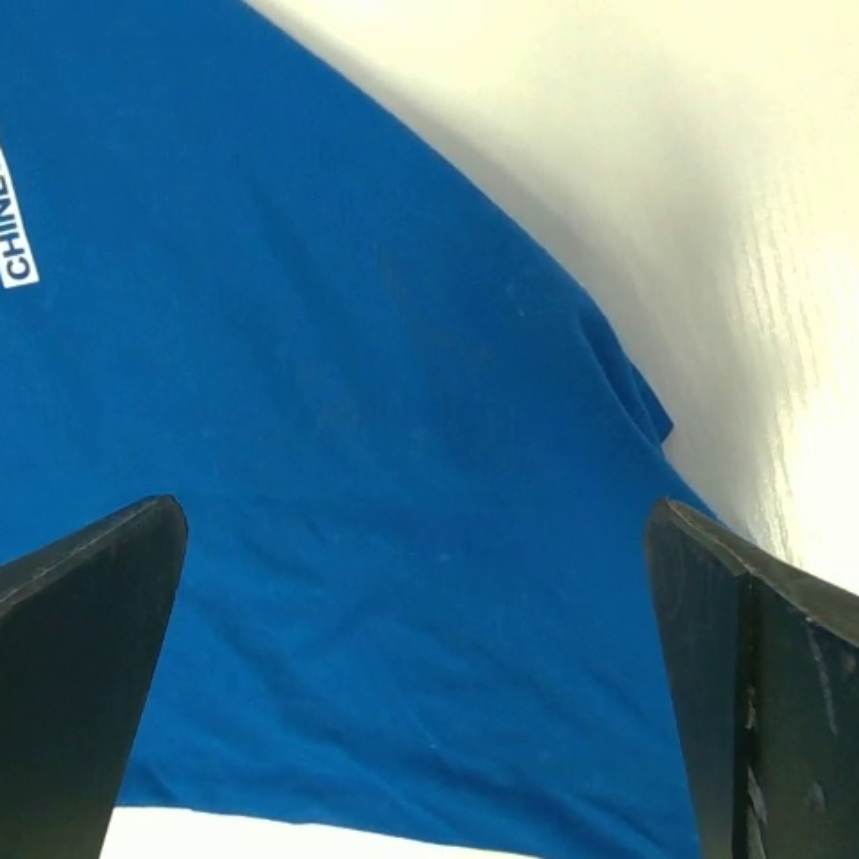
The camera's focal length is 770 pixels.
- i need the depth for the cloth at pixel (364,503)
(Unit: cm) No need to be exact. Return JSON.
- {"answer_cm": 23}
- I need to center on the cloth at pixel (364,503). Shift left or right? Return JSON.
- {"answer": "left"}
